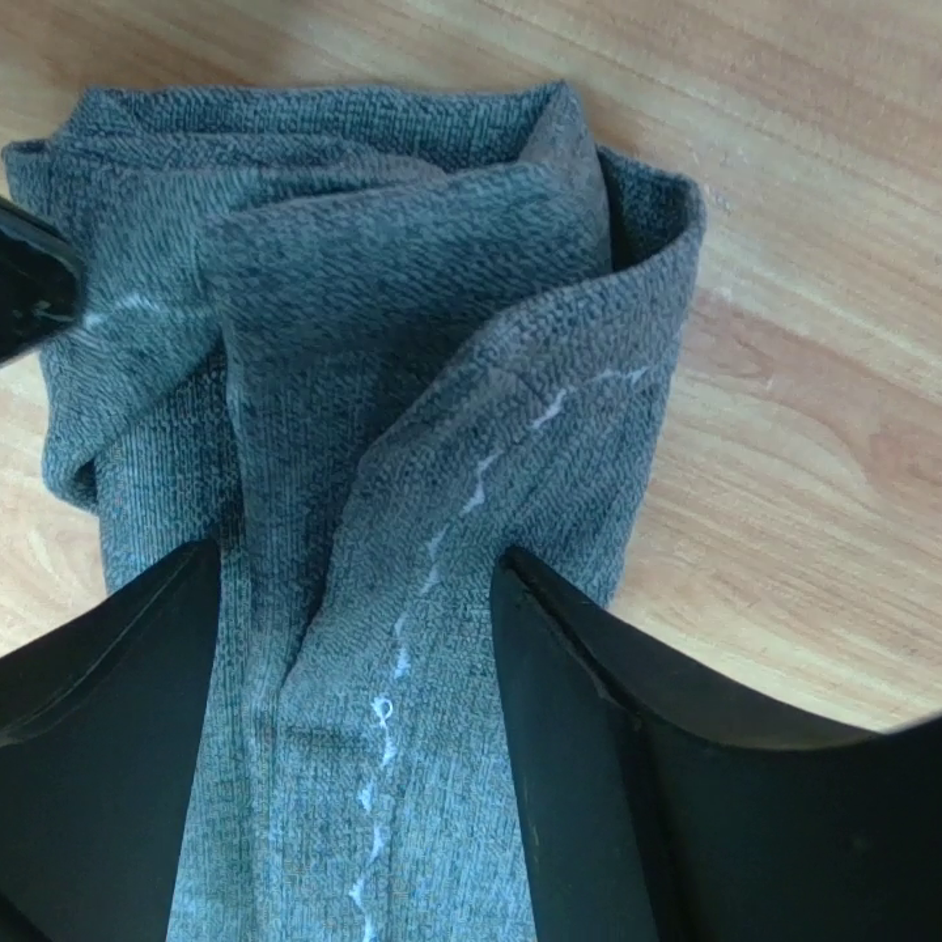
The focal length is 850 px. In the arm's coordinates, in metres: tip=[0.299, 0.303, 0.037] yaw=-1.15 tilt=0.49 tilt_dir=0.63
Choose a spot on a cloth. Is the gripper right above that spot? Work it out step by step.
Cloth: at (360, 364)
Spot straight below the gripper: (349, 565)
Offset right in the image ≈ 0.003 m
Offset up in the image ≈ 0.039 m
Image right, in the arm's axes = (cos(yaw), sin(yaw)) = (cos(-1.15), sin(-1.15)) = (0.408, -0.913)
Image up, in the arm's axes = (-sin(yaw), cos(yaw)) = (0.913, 0.408)
Move = offset right × image right + offset up × image up = 0.003 × (0.408, -0.913) + 0.039 × (0.913, 0.408) = (0.037, 0.013) m
Target = tip + move = (0.299, 0.303) + (0.037, 0.013) = (0.336, 0.316) m
Distance to move = √(0.037² + 0.013²) = 0.039 m
Lined up (within 0.02 m)? 0.039 ≥ 0.02, so no
